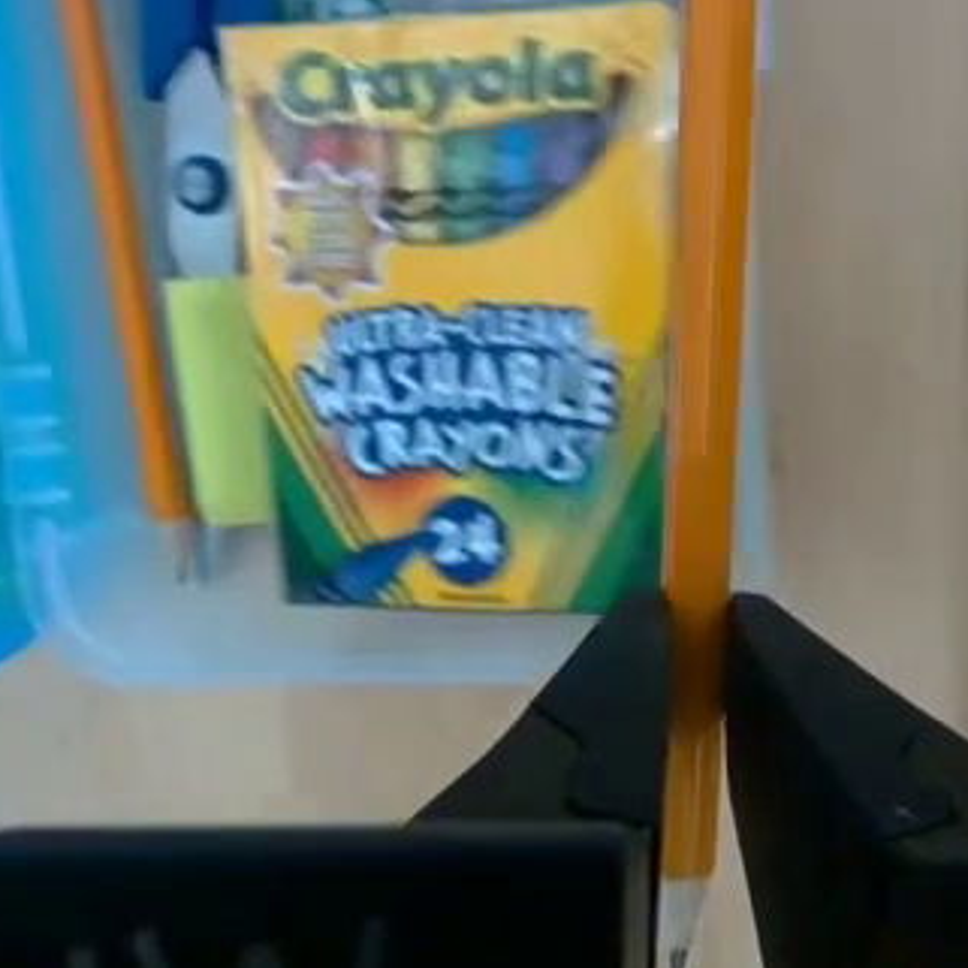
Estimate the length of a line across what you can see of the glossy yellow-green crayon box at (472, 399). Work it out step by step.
True size ~ 9.4 cm
Opposite edges: (447, 17), (487, 607)
Size in the image = sqrt((487 - 447)**2 + (607 - 17)**2) = 591 px
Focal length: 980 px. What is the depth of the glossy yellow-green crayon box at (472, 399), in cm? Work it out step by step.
Distance from the camera = focal length * true size / size in the image = 980 * 9.4 / 591 = 15.6 cm
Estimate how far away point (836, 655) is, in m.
0.088
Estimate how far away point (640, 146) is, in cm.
14.7
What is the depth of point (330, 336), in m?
0.162
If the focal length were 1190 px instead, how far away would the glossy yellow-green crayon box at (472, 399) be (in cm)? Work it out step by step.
Distance from the camera = focal length * true size / size in the image = 1190 * 9.4 / 591 = 18.9 cm
